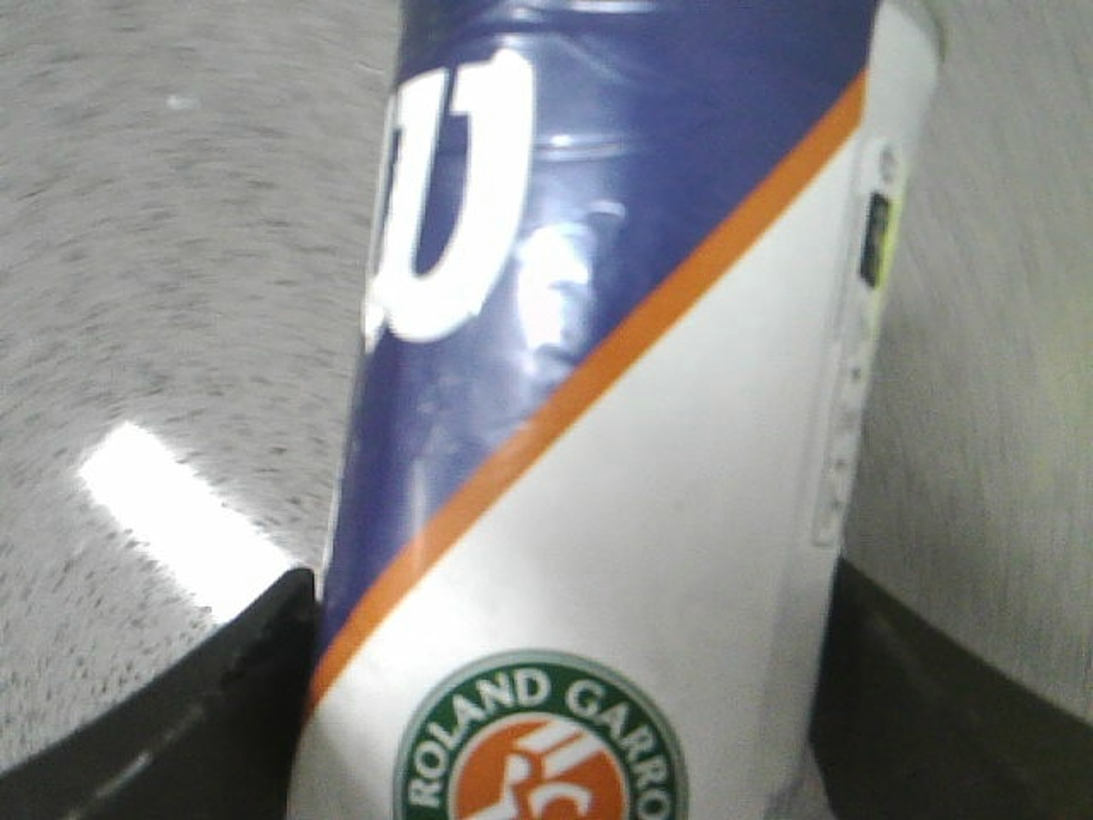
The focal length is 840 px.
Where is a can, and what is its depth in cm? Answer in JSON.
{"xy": [639, 204], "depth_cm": 8.4}
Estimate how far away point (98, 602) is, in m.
0.247
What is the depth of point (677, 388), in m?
0.088
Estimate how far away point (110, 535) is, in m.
0.250
